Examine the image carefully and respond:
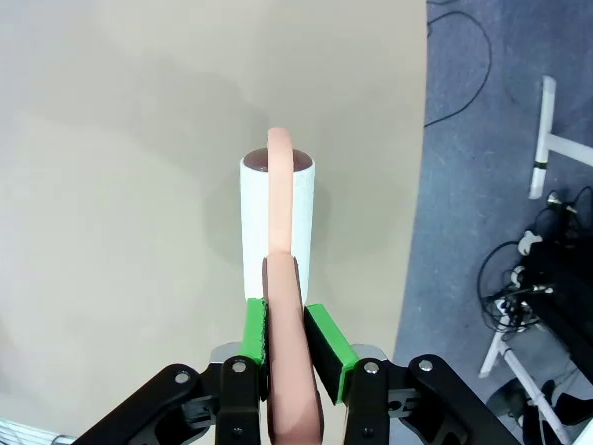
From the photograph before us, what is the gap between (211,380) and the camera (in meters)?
0.101

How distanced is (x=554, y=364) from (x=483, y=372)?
547 mm

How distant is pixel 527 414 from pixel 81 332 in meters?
1.785

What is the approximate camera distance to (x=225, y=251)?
0.956ft

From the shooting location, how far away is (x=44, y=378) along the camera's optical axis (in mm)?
341

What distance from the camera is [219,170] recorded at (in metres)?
0.266

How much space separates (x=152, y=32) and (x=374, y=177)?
0.661 ft

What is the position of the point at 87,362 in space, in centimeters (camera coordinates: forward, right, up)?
(33.2, -23.2, -15.4)

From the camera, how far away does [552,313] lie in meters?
1.021

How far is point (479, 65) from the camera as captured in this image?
99.7 centimetres

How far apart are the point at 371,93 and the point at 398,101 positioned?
0.073 ft

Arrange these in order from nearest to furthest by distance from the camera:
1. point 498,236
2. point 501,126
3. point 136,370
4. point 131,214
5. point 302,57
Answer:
point 302,57 < point 131,214 < point 136,370 < point 501,126 < point 498,236

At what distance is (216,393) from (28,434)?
0.700 meters

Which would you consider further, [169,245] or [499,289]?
[499,289]

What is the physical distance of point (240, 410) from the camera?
0.083m

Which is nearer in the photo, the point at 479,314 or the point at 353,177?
the point at 353,177

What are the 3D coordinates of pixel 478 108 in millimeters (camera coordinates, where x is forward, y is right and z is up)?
(1051, 602, 379)

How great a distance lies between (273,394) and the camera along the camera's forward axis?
0.361 feet

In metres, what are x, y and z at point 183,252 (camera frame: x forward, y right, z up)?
(0.290, -0.094, -0.025)

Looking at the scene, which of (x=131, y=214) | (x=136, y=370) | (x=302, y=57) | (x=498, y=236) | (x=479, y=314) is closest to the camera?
(x=302, y=57)

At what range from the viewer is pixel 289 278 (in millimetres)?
159

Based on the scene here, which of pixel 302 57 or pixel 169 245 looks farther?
pixel 169 245

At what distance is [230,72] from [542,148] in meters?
1.303
